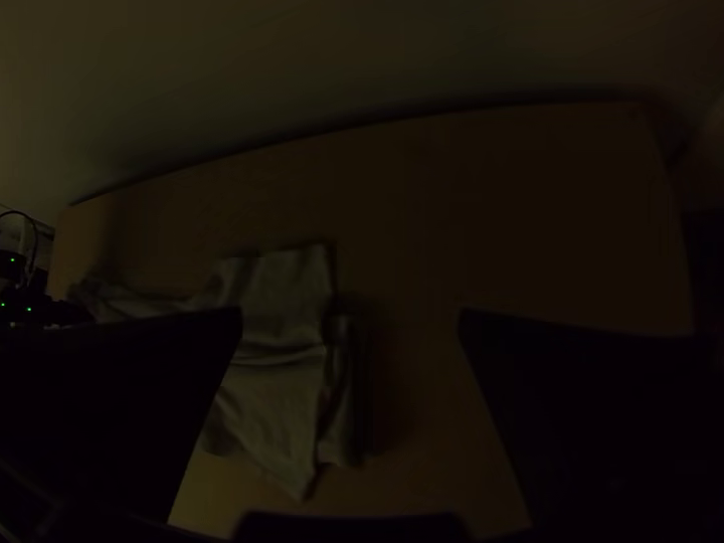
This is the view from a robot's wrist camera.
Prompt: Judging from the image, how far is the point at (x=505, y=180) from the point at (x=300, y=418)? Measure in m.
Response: 0.342 m

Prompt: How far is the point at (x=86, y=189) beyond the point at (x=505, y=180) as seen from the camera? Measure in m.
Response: 0.247 m

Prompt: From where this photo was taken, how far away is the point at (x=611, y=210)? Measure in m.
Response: 0.295 m

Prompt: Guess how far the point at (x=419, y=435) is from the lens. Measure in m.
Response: 0.321 m

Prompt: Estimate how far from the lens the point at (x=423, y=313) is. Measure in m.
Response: 0.342 m

